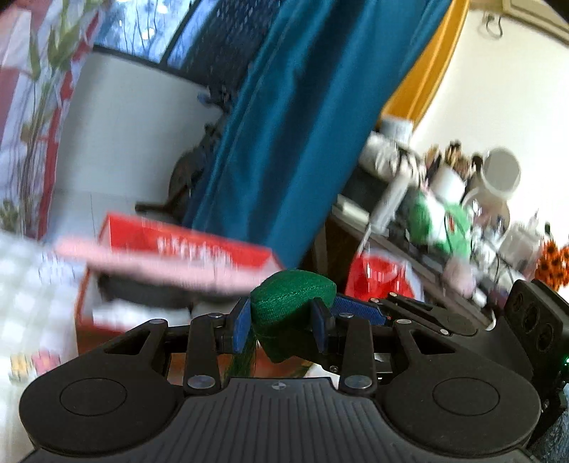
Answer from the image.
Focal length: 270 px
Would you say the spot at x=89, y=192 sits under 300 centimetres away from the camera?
yep

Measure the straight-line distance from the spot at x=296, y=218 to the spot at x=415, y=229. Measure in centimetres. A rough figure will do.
Best guess: 31 centimetres.

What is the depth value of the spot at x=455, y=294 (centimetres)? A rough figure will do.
Looks like 44 centimetres.

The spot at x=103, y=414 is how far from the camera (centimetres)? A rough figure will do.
About 4 centimetres from the camera.

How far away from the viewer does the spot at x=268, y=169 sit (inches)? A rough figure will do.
The depth is 20 inches.

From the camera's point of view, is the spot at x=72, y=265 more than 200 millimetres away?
yep

